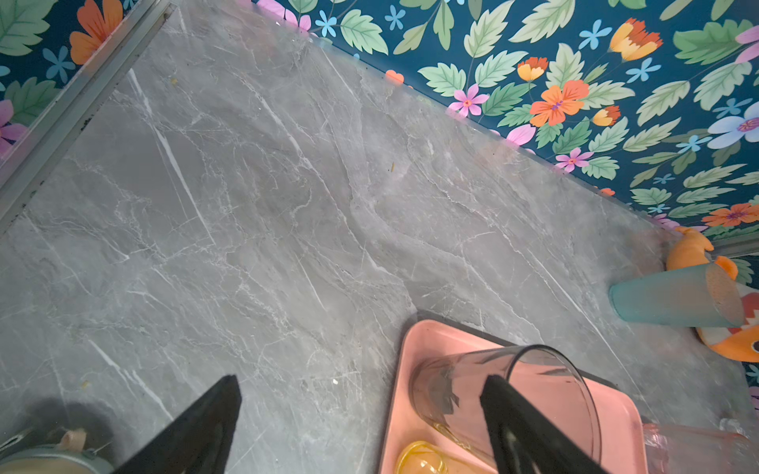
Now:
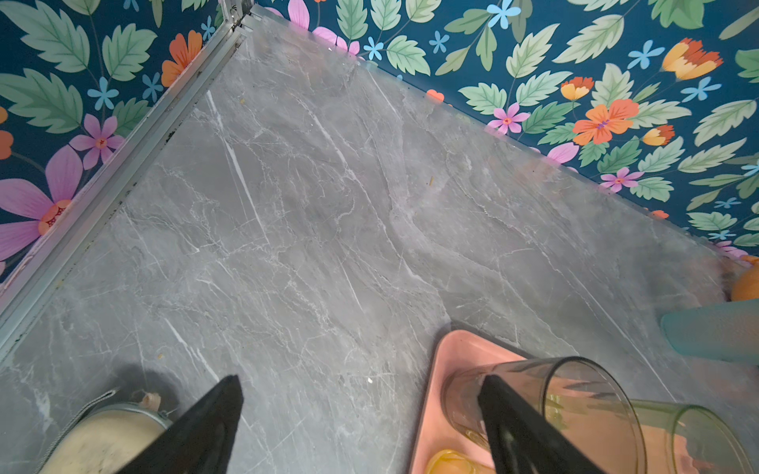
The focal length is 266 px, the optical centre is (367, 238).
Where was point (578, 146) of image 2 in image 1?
[534, 128]
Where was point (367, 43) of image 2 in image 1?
[318, 17]
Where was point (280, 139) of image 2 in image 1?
[223, 125]
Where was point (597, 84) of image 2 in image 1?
[551, 65]
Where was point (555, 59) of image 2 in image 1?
[511, 38]
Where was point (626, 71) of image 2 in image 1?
[577, 52]
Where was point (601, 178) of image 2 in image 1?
[556, 159]
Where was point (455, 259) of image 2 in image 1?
[420, 247]
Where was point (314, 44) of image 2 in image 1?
[259, 17]
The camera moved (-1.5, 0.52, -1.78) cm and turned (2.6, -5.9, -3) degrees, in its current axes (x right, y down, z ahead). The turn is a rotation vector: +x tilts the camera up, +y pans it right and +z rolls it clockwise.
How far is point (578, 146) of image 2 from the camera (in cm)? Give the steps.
In image 1: (534, 128)
Lens distortion: small
Without the rotation = (534, 128) rotated by (-2.6, 5.9, 3) degrees = (577, 144)
Shift in y = 144 - 146 = -2 px, too small to triangulate
Depth ~ 46.9 cm
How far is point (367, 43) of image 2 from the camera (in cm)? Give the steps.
In image 1: (318, 17)
Lens distortion: small, but non-square pixels can throw off triangulation
Depth ~ 42.7 cm
